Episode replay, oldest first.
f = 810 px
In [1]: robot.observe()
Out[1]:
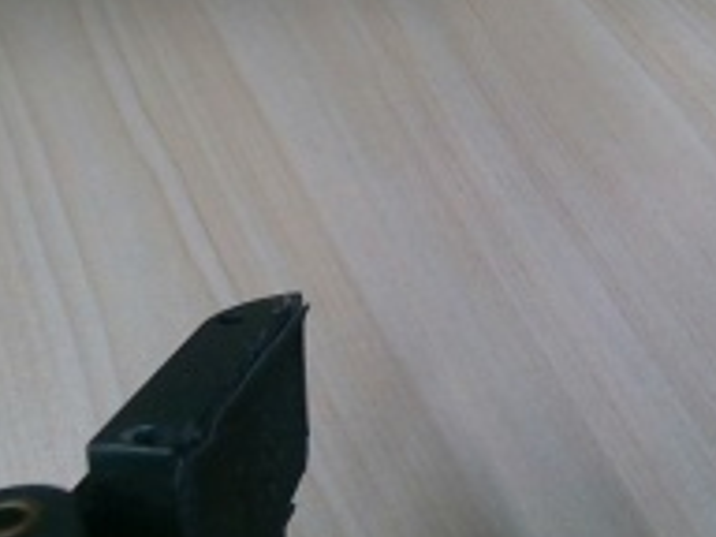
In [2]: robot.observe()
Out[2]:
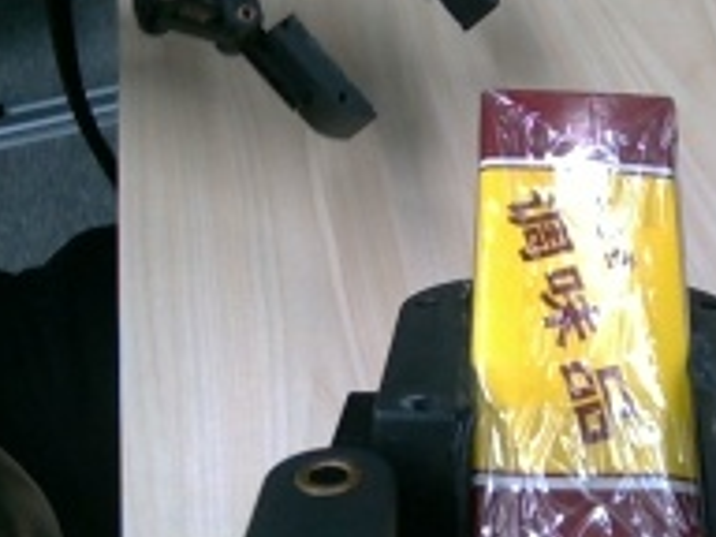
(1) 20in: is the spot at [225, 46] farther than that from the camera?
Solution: No.
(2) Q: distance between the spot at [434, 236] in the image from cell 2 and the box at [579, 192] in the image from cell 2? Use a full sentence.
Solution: The distance of the spot at [434, 236] in the image from cell 2 from the box at [579, 192] in the image from cell 2 is about 8.4in.
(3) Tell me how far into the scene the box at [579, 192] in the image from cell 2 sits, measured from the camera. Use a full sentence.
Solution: From where the picture was taken, the box at [579, 192] in the image from cell 2 is about 3.7in away.
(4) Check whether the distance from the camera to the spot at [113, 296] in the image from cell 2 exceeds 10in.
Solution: Yes.
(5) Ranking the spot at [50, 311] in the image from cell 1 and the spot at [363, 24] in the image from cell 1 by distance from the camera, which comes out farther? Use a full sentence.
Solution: Between the spot at [50, 311] in the image from cell 1 and the spot at [363, 24] in the image from cell 1, the greater distance from the camera belongs to the spot at [363, 24] in the image from cell 1.
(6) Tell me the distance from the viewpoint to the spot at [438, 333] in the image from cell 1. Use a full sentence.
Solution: From the look of it, the spot at [438, 333] in the image from cell 1 is 6.0in from the camera.
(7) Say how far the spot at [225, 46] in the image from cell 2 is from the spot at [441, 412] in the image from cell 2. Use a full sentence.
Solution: The vector from the spot at [225, 46] in the image from cell 2 to the spot at [441, 412] in the image from cell 2 has a length of 8.0in.
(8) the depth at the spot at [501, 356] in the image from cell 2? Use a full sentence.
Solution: The depth of the spot at [501, 356] in the image from cell 2 is 3.3in.
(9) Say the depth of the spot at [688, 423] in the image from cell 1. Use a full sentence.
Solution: The spot at [688, 423] in the image from cell 1 has a depth from the camera of 5.4in.
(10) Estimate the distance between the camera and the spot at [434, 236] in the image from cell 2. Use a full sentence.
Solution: The range from the camera to the spot at [434, 236] in the image from cell 2 is 12.1in.
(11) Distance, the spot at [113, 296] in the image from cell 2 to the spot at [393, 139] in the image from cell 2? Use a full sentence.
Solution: The distance from the spot at [113, 296] in the image from cell 2 to the spot at [393, 139] in the image from cell 2 is 7.2in.
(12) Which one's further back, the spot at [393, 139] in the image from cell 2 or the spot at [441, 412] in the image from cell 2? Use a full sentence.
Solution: Comparing how far the spot at [393, 139] in the image from cell 2 and the spot at [441, 412] in the image from cell 2 are from the camera, the farther is the spot at [393, 139] in the image from cell 2.
